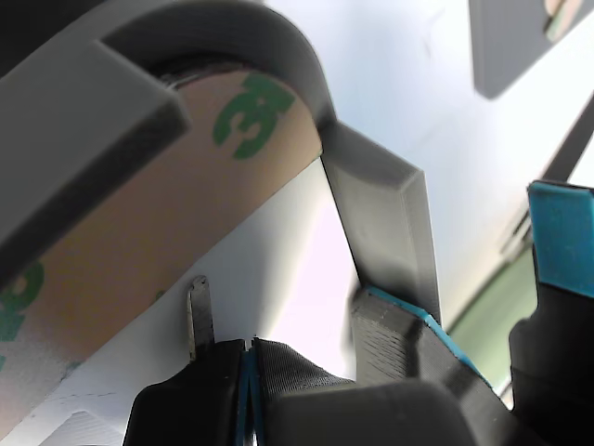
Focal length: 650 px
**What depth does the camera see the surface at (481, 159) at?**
0.371 meters

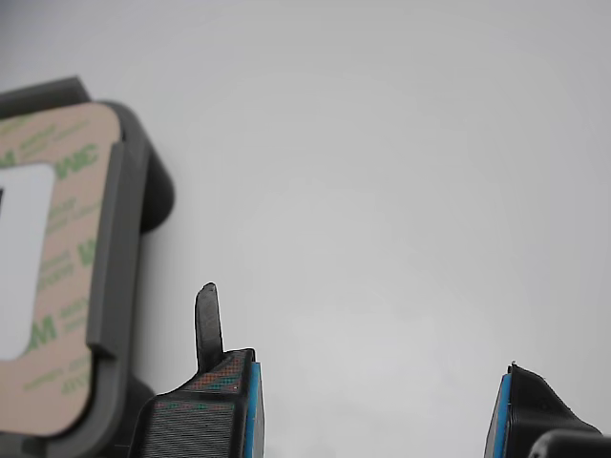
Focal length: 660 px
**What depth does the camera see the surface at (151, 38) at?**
0.407 meters

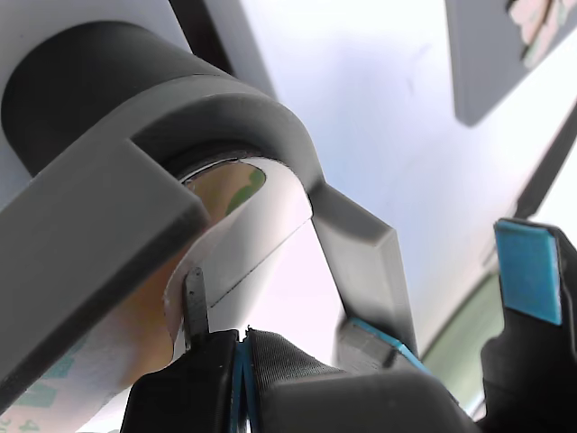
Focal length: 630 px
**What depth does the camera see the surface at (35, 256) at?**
0.086 meters

